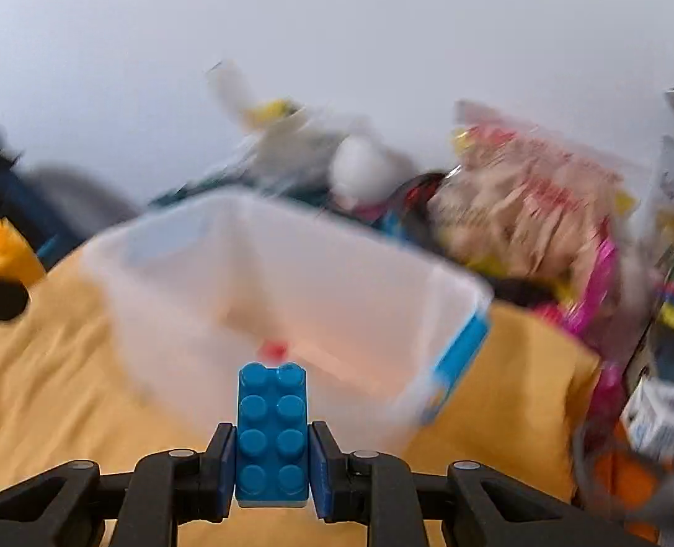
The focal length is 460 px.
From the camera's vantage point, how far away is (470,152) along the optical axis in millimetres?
570

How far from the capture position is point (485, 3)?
1.743 feet

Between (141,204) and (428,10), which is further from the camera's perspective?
(141,204)

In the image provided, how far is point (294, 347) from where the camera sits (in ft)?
1.53

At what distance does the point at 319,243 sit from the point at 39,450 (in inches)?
11.61

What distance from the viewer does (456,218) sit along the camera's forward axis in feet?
1.59

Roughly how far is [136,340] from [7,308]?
0.21m

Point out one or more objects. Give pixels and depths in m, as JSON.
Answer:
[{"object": "translucent plastic tub", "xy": [215, 258], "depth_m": 0.444}, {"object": "oblong blue brick", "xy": [272, 435], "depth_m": 0.127}]

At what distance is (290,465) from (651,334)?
56.6 centimetres

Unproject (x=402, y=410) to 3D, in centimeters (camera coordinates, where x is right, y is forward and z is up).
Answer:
(3.3, 22.1, -6.7)

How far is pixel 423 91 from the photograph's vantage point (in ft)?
2.04

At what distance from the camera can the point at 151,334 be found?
1.018 ft

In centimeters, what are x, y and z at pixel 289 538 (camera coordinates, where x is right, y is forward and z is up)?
(-2.8, 27.9, -18.0)

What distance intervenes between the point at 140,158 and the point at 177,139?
119mm

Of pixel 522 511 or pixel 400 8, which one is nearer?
pixel 522 511

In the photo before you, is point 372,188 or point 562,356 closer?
point 562,356

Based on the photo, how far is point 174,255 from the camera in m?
0.40

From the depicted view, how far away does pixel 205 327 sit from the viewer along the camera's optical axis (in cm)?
25.5
